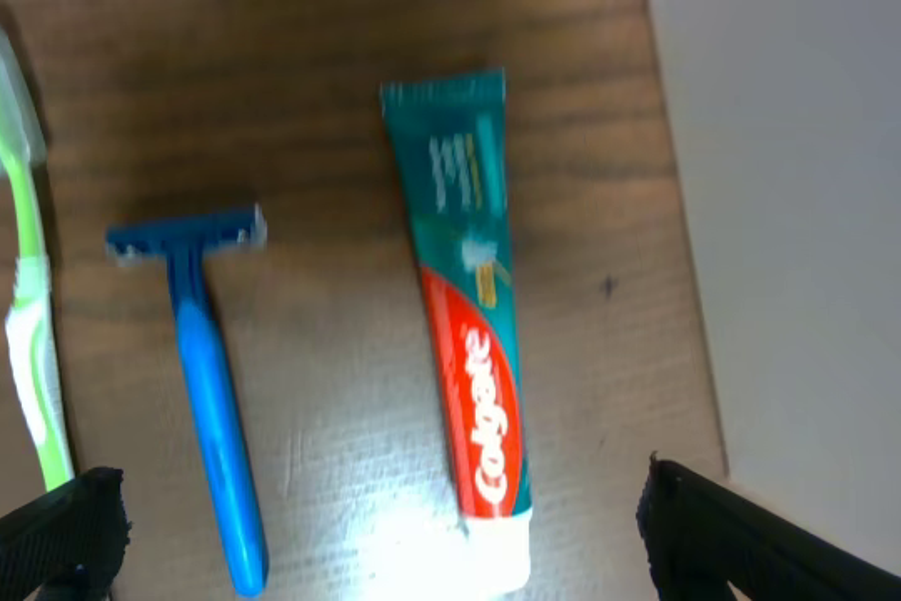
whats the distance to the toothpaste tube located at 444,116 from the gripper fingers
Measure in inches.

Approx. 3.9 inches

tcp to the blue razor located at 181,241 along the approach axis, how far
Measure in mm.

Approx. 66 millimeters

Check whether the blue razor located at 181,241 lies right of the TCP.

No

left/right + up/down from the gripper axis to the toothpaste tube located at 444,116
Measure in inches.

0.8 inches right, 2.1 inches up

